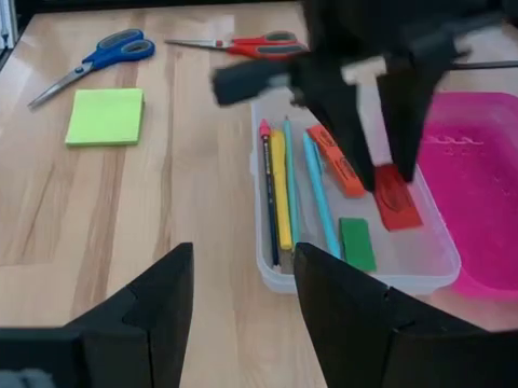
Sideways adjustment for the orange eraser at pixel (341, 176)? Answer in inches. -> right: 4.2 inches
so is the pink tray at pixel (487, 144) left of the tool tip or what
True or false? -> false
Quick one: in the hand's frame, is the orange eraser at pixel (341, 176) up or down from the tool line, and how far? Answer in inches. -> down: 1.5 inches
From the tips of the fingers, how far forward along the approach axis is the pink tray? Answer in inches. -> 9.8 inches
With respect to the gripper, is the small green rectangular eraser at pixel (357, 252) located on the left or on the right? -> right
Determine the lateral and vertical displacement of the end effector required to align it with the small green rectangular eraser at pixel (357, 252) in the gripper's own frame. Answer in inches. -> right: 4.1 inches, down: 3.1 inches
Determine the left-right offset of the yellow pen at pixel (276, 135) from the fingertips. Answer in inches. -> right: 2.2 inches
